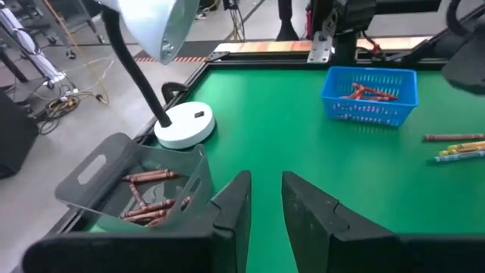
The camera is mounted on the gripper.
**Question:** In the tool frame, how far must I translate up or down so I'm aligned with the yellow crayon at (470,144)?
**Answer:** 3.1 in down

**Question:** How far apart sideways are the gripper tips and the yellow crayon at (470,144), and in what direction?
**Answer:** 13.0 in right

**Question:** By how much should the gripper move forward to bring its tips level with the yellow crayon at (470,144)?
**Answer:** 9.7 in

